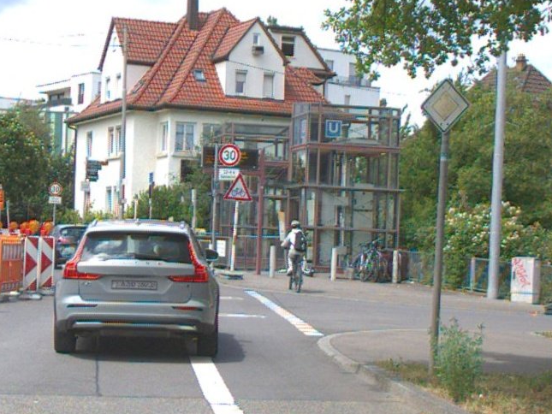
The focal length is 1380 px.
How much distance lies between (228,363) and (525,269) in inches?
863

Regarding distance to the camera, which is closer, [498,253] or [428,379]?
[428,379]

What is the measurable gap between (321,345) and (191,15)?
61.9 meters

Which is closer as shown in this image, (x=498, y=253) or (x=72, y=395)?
(x=72, y=395)

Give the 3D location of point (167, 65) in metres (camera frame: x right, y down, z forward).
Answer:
(-5.90, -7.31, 74.92)

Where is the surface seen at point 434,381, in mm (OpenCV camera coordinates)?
(1443, 1538, 13048)

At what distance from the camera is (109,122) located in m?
75.6

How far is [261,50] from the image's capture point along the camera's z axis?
73.4m

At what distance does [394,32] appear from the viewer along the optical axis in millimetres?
15900

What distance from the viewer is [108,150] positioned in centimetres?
7589

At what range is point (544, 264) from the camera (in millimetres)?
36327

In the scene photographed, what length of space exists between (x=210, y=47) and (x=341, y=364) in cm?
6097

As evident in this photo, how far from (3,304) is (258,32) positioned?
51.2 metres

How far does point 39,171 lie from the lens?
74.3 m

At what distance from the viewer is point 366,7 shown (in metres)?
15.5

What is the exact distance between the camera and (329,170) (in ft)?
146

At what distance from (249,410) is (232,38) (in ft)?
210

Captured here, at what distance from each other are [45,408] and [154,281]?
19.9 ft

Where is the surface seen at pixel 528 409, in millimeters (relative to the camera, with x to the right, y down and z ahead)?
(1955, 1512, 11167)

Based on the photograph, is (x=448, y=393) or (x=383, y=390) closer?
(x=448, y=393)

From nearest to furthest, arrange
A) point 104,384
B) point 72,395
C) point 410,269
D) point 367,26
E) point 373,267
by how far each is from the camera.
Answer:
1. point 72,395
2. point 104,384
3. point 367,26
4. point 373,267
5. point 410,269

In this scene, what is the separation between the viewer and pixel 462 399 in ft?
37.9

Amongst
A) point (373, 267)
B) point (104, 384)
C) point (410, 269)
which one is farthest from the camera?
point (410, 269)
